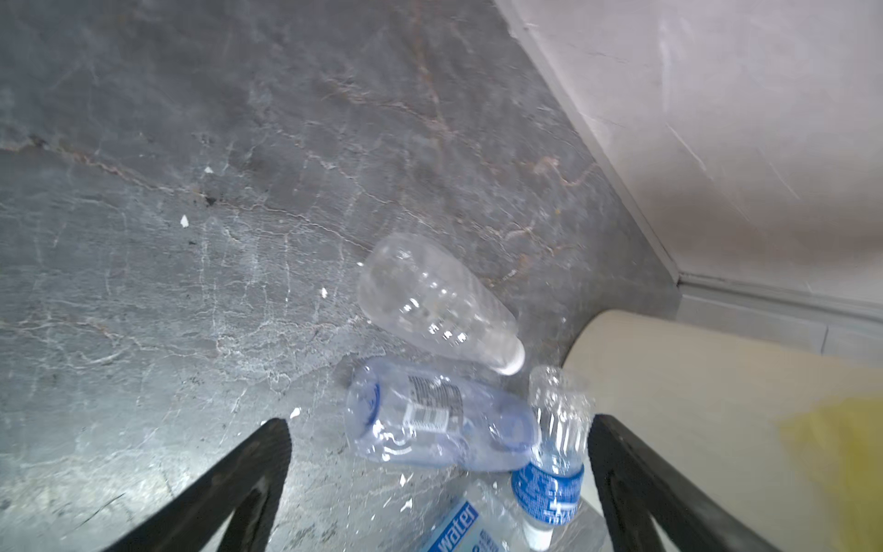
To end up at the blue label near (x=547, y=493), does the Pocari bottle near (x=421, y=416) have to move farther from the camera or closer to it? farther
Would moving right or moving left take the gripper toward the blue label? right
